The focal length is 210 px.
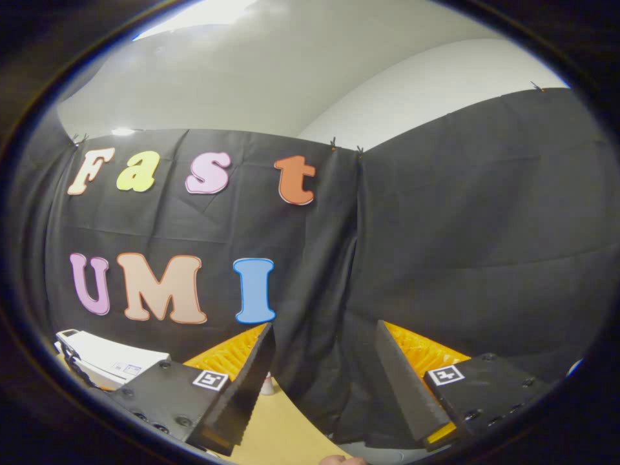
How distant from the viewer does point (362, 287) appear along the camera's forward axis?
869 mm

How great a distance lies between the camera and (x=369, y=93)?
122.2cm

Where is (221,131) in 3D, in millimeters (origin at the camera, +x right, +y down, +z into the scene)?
(-465, -590, 881)

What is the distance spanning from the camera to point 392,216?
0.813 m

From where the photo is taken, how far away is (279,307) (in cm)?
84.9

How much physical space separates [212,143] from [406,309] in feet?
3.864

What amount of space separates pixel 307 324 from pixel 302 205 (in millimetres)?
635

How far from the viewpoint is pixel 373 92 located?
1179mm

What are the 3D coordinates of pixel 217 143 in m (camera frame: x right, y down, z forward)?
(-0.462, -0.496, 0.864)

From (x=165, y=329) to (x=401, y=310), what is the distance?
93.7 centimetres

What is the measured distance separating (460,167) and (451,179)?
6.4 cm

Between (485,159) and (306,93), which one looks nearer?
(485,159)

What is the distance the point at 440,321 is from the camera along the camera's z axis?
506 millimetres

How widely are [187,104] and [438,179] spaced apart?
7.249ft

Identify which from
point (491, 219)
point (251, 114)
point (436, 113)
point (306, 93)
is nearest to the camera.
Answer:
point (491, 219)

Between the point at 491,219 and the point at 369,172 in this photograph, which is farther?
the point at 369,172

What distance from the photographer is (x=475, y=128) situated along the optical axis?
1.585ft

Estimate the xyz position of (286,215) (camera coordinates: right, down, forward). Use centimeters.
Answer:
(-10.8, -8.8, 93.5)

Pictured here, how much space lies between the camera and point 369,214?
0.948 metres

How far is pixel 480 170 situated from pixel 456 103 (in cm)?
50.4

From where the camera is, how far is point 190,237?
2.438 feet

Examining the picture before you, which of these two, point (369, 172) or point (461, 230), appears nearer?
point (461, 230)

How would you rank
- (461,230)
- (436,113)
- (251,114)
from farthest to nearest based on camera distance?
1. (251,114)
2. (436,113)
3. (461,230)
